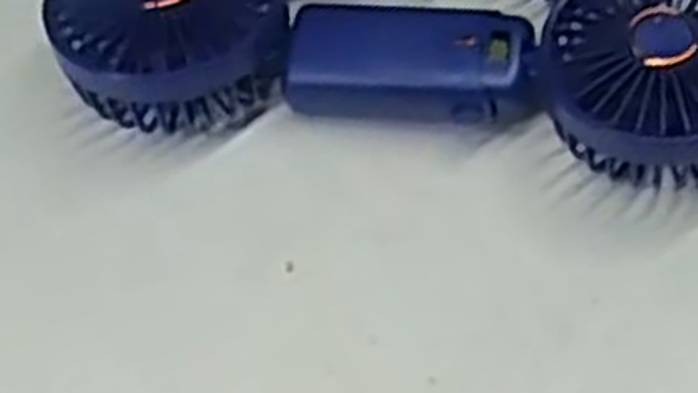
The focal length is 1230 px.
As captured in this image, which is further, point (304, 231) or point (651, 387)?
point (304, 231)

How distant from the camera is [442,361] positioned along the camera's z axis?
0.42 meters

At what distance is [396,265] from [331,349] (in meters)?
0.04

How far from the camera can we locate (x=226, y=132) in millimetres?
486

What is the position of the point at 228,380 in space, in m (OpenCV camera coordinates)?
(-0.041, 0.063, 0.430)

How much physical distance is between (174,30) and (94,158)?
0.06 metres

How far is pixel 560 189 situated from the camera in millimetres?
454

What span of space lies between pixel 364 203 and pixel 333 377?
70mm

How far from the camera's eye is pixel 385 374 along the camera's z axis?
0.42 m

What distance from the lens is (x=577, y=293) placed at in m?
0.43

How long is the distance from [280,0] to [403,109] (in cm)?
6.3

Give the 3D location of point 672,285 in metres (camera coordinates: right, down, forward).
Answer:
(0.116, 0.032, 0.435)

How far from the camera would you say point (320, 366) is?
428 millimetres

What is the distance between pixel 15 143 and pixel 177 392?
0.410ft

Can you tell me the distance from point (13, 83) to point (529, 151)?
0.20 m

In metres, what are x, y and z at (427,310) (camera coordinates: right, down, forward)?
(0.028, 0.040, 0.435)

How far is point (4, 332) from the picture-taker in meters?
0.45

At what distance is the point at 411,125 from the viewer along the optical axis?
1.564ft

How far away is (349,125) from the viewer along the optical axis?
1.575 ft
